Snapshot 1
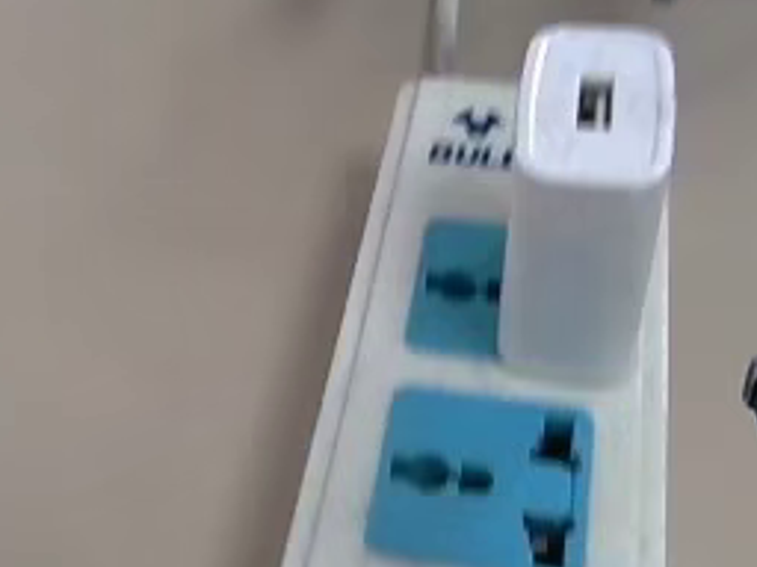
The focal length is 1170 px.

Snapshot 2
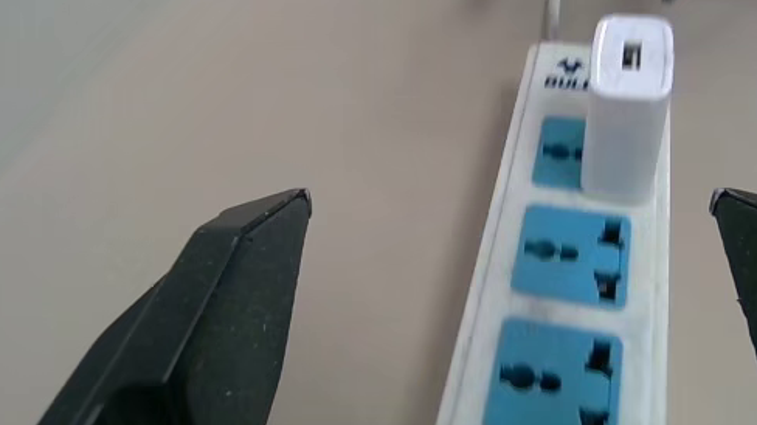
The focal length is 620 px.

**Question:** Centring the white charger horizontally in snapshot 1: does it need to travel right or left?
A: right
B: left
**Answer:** B

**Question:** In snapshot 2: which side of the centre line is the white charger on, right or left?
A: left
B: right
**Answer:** B

